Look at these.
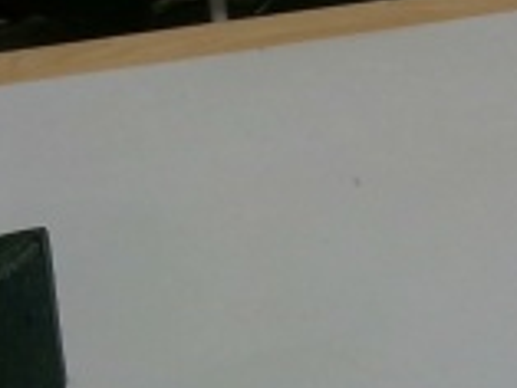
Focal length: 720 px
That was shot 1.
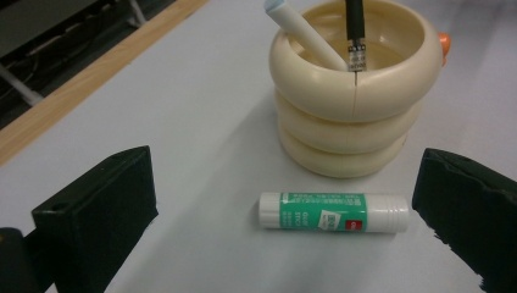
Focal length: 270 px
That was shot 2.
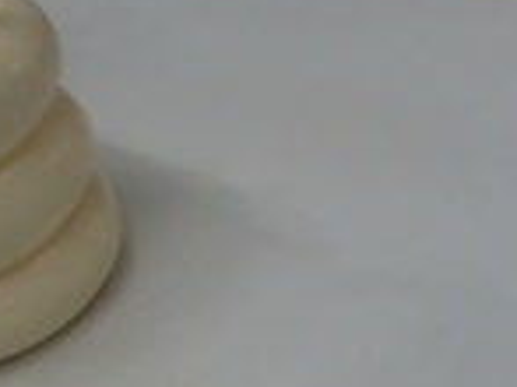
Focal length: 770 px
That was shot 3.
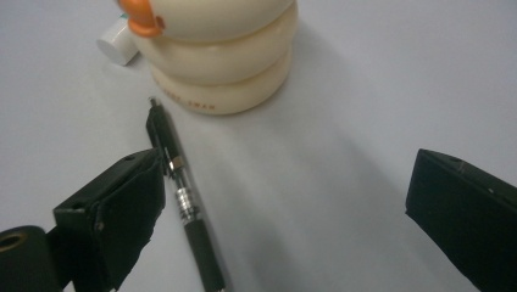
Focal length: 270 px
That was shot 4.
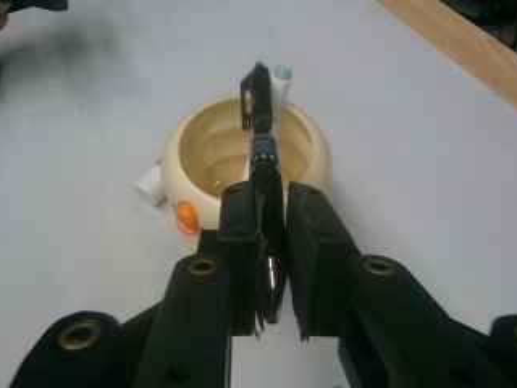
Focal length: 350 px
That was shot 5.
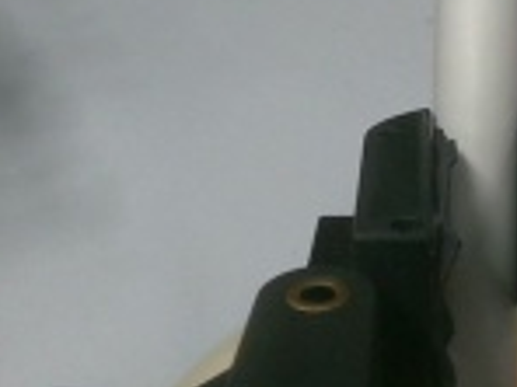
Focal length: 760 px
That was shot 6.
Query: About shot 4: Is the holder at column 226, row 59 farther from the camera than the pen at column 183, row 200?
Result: No
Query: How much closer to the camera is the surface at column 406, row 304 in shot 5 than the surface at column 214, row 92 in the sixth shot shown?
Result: 27.3 centimetres
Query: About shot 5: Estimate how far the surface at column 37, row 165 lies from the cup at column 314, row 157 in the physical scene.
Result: About 26.4 centimetres
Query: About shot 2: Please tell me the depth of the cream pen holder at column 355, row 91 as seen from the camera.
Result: About 14.0 centimetres
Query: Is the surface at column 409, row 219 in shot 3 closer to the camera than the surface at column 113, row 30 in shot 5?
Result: Yes
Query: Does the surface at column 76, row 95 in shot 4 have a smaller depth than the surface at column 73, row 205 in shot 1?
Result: Yes
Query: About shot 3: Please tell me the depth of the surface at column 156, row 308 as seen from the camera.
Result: About 25.5 centimetres
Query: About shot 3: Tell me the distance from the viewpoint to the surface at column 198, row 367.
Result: About 23.0 centimetres
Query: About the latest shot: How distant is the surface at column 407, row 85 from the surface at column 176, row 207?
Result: About 10.4 centimetres
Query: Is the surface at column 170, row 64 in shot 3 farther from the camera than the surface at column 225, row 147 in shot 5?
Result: Yes
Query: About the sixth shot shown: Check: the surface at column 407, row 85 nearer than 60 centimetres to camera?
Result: Yes
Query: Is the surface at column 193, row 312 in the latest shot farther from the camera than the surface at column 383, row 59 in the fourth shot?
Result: Yes
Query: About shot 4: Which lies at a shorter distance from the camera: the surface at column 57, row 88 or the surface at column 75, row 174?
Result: The surface at column 75, row 174
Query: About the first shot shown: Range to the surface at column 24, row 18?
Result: About 190.7 centimetres
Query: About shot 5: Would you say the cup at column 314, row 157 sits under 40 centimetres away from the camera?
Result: Yes
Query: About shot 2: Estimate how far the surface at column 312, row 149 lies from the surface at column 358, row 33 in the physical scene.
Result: About 8.5 centimetres
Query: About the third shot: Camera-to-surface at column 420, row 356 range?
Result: About 21.8 centimetres
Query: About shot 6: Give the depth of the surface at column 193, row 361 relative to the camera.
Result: About 24.8 centimetres
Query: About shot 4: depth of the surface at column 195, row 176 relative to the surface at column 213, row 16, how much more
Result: About 5.9 centimetres
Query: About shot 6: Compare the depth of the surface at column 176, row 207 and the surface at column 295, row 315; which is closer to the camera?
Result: The surface at column 295, row 315
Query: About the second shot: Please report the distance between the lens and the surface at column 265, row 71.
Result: About 30.4 centimetres
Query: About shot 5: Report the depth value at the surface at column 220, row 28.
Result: About 42.4 centimetres
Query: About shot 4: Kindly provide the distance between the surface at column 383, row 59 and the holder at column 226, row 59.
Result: About 14.6 centimetres
